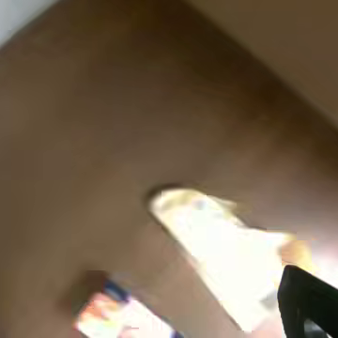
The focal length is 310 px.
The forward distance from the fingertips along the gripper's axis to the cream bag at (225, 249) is 297 millimetres.
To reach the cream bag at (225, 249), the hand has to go right.
